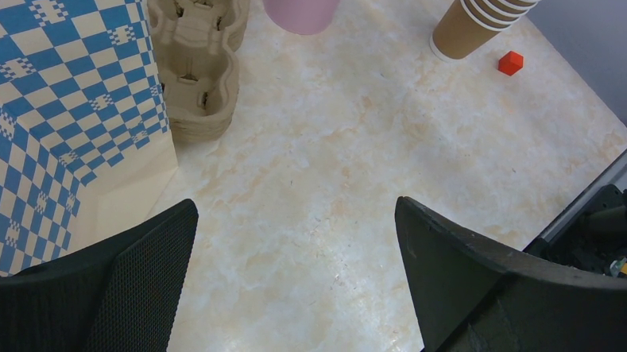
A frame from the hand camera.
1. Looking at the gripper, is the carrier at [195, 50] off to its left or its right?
left
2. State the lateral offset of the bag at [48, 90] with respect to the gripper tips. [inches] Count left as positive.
4.9
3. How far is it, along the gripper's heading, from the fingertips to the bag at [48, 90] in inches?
2.2
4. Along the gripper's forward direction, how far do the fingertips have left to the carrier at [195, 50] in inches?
9.0
